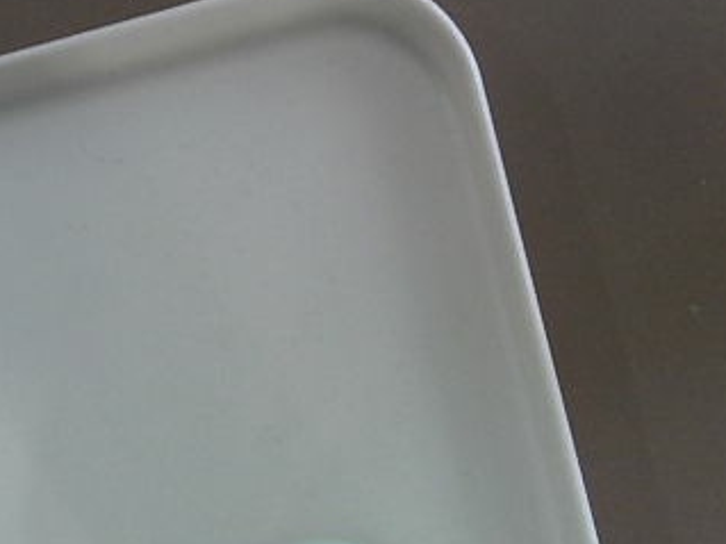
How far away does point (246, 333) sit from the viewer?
0.254m

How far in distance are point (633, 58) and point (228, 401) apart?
0.410 feet

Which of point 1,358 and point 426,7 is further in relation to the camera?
point 1,358

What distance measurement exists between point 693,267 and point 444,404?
0.064 meters

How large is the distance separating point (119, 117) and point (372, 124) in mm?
63

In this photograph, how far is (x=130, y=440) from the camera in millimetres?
257

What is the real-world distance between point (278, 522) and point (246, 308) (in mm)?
51

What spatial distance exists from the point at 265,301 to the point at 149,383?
35mm

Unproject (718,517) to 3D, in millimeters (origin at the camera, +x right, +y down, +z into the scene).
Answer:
(78, 54, 245)

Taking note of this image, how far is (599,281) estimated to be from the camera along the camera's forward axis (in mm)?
247

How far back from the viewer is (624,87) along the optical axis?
0.245 meters

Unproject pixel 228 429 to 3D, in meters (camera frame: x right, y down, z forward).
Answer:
(-0.032, 0.038, 0.255)

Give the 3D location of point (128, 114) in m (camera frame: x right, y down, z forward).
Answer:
(-0.058, -0.039, 0.256)

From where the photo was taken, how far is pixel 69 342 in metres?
0.259

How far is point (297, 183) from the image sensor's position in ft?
0.828

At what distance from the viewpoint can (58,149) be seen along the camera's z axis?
25.9 centimetres

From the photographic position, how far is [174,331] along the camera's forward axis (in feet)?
0.840

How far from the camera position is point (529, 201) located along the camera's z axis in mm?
248

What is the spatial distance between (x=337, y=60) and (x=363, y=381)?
7.7 centimetres
